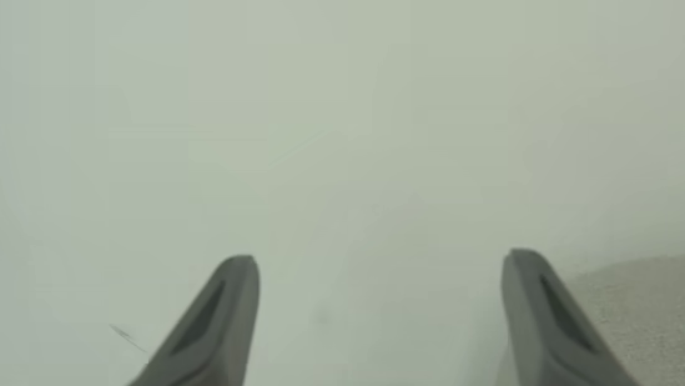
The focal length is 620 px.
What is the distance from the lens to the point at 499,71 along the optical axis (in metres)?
0.491

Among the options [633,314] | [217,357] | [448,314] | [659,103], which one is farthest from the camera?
[448,314]

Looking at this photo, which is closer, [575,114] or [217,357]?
[217,357]

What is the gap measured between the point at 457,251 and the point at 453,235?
1.9cm

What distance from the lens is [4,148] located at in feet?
2.098

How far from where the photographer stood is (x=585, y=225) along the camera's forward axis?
546 millimetres

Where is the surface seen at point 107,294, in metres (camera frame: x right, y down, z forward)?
(-0.276, 0.120, 0.724)

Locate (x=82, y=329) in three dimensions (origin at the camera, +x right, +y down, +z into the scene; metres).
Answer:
(-0.325, 0.171, 0.766)

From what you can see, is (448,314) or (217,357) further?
(448,314)

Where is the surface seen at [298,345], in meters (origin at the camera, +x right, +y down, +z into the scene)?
(-0.049, 0.178, 0.707)

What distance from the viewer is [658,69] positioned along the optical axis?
46.5 centimetres

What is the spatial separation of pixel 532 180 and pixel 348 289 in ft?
0.727

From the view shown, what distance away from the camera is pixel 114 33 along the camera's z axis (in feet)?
1.795

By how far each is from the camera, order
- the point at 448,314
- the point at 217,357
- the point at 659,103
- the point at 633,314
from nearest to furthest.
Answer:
the point at 217,357 → the point at 633,314 → the point at 659,103 → the point at 448,314

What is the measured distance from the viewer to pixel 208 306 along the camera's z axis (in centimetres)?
9.5

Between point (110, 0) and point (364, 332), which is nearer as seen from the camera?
point (110, 0)

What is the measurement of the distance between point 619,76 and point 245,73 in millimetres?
300

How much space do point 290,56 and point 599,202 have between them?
11.45 inches

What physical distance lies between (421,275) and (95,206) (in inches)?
13.75

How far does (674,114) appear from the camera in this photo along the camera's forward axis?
0.479 meters

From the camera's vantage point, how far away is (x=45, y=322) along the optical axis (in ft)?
2.544

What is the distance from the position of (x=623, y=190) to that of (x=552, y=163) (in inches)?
2.57

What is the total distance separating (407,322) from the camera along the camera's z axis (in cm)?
65.4
